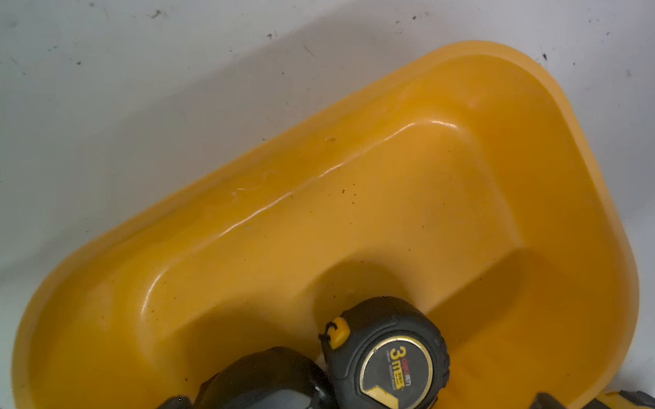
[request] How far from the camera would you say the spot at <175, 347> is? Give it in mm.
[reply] It's roughly 194 millimetres from the lens.
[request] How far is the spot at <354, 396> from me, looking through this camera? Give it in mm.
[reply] The depth is 165 millimetres.
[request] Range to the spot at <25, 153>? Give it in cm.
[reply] The camera is 19.2 centimetres from the spot at <25, 153>.
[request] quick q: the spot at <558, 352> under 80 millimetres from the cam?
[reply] No
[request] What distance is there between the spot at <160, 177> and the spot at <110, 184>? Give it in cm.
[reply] Straight line: 2.5 centimetres.
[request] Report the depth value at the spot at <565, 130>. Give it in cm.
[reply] The depth is 14.6 centimetres.
